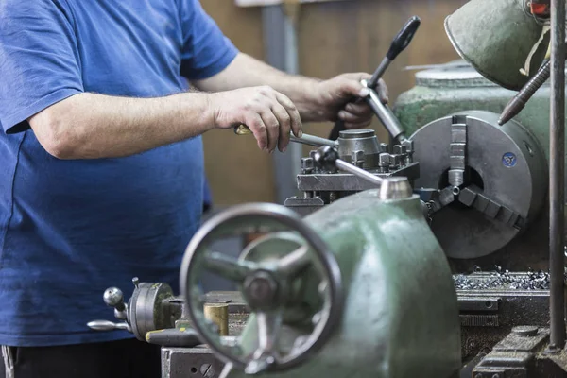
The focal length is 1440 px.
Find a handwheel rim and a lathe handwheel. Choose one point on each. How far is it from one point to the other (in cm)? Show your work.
Handwheel rim: at (293, 226), depth ≈ 157.5 cm
Lathe handwheel: at (262, 286), depth ≈ 160.4 cm
Gap across the image ≈ 7.6 cm
Depth gap = 160.4 - 157.5 = 2.9 cm
Distance = sqrt(gap across the image^2 + depth gap^2) = sqrt(7.6^2 + 2.9^2) = 8.1 cm
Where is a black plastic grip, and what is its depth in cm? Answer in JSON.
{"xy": [403, 37], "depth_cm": 235.4}
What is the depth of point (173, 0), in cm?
258.3
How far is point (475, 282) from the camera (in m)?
2.101
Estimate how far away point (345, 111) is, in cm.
250.4
